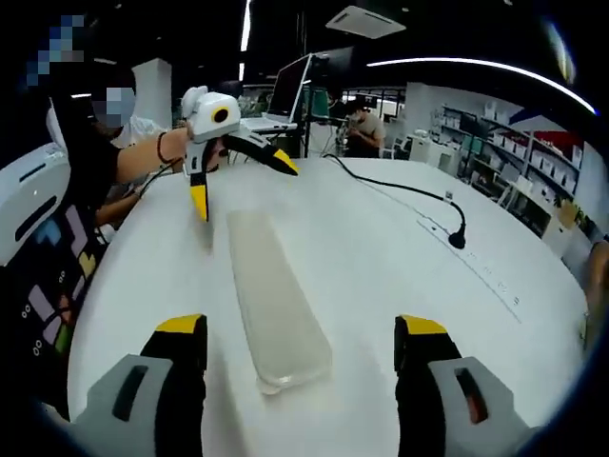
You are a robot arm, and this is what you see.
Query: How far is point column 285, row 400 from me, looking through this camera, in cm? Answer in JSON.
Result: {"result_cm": 11.0}
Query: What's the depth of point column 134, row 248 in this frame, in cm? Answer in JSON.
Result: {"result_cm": 23.3}
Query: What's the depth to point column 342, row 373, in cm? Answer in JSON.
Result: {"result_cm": 13.1}
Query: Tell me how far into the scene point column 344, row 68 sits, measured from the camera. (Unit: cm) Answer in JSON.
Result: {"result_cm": 128.1}
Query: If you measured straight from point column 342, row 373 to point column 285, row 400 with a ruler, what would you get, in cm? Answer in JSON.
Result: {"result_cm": 5.1}
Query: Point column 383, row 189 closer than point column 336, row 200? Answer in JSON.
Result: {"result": false}
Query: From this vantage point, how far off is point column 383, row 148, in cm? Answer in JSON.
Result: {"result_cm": 201.1}
